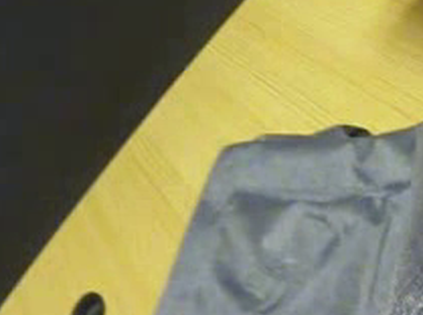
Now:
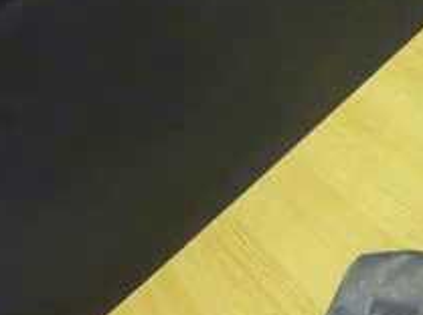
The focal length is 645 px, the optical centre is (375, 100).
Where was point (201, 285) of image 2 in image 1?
[115, 202]
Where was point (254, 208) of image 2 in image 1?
[157, 123]
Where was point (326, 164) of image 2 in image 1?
[217, 70]
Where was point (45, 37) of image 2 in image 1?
out of view
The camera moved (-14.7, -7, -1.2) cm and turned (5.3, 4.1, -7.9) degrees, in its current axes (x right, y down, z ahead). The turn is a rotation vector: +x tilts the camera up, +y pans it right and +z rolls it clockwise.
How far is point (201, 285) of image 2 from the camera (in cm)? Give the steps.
Same point in image 1: (115, 202)
Lens distortion: too large to triangulate
Depth by eye ≈ 56.7 cm
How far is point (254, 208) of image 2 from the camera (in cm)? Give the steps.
Same point in image 1: (157, 123)
Lens distortion: too large to triangulate
Depth by eye ≈ 60.6 cm
